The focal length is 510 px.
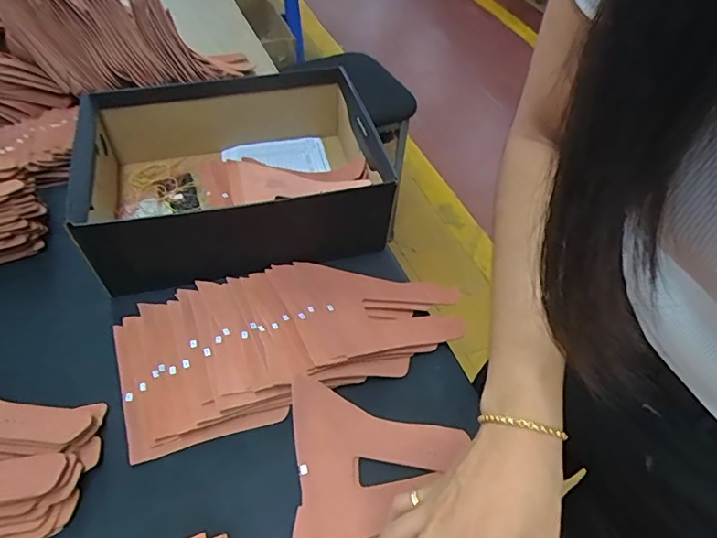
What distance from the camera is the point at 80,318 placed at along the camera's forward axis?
569mm

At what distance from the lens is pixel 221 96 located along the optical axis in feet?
2.21

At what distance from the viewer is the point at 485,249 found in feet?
5.46

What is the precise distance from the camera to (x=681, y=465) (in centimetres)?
34.4

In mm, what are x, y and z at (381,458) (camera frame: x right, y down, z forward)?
(22, 176, 471)

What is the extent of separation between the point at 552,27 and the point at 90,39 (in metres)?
0.75

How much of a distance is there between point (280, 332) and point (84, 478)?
209 millimetres

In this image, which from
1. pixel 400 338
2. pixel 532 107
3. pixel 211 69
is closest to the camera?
pixel 532 107

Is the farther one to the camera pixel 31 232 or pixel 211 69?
pixel 211 69

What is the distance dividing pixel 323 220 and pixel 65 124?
0.44 m

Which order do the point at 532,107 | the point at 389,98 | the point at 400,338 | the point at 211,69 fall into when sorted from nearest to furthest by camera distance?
the point at 532,107 < the point at 400,338 < the point at 211,69 < the point at 389,98

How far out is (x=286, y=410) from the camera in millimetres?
492

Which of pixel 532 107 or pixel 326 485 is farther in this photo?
pixel 326 485

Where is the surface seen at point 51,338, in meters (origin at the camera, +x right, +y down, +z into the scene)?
(-0.336, 0.076, 0.558)

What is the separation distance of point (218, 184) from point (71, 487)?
374 millimetres

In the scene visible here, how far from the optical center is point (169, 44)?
32.90 inches

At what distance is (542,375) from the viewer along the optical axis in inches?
12.61

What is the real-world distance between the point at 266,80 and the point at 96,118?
21.9 cm

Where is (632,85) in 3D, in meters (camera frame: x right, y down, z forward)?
(0.086, -0.058, 0.160)

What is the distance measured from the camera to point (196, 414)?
47.1cm

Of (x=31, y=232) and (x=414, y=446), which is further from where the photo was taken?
(x=31, y=232)

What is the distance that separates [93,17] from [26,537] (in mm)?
765

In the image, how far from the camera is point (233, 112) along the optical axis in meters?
0.70
